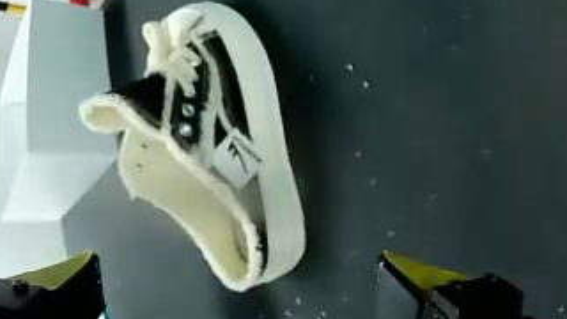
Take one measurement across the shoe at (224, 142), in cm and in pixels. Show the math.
Real span ≈ 13.8 cm
Edge pixels: (138, 199), (279, 107)
Span in the image = √((279 - 138)² + (199 - 107)²) = 168 px
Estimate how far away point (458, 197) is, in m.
0.20
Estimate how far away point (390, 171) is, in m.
0.23
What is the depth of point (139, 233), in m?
0.48
